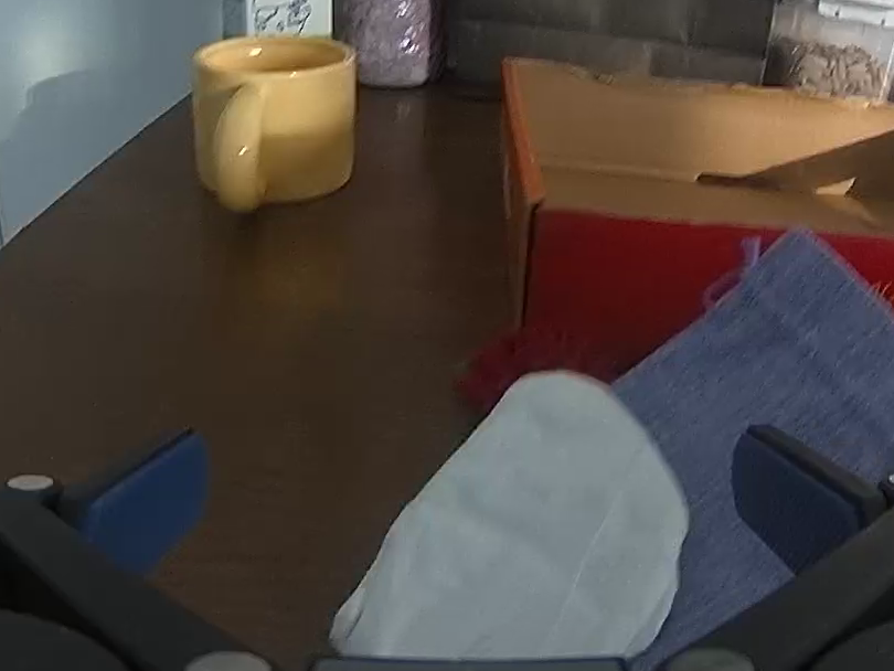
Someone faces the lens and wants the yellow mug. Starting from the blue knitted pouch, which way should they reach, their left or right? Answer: Right
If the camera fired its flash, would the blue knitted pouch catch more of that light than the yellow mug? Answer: Yes
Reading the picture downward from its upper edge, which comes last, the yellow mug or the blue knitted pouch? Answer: The blue knitted pouch
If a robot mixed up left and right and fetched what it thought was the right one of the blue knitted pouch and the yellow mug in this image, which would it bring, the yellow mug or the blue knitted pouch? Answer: The yellow mug
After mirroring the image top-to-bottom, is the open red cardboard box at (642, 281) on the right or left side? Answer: Right
